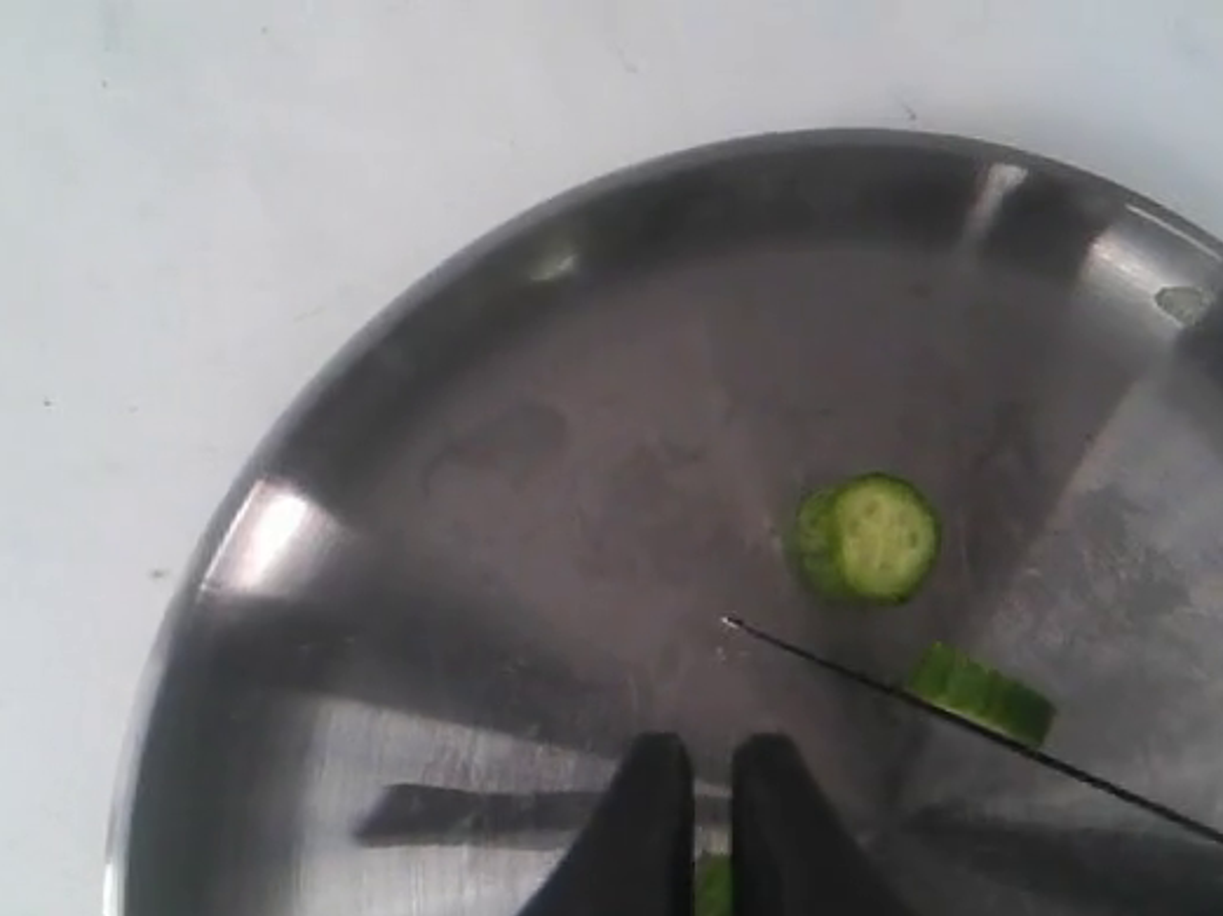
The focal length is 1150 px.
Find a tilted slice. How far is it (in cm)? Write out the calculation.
Location: (984, 687)
Edge pixels: (918, 663), (1048, 728)
Apparent span = sqrt((1048 - 918)^2 + (728 - 663)^2) = 145 px
Real span ≈ 3.0 cm
Distance from the camera = focal length * real span / apparent span = 1150 * 3.0 / 145 = 23.8 cm
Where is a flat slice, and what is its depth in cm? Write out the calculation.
Location: (867, 536)
Edge pixels: (785, 539), (940, 539)
Apparent span = 940 - 785 = 155 px
Real span ≈ 2.9 cm
Distance from the camera = focal length * real span / apparent span = 1150 * 2.9 / 155 = 21.5 cm
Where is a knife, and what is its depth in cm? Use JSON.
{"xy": [1085, 776], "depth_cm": 23.0}
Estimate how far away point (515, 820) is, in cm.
20.8
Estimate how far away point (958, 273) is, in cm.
23.3
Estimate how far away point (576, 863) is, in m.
0.090
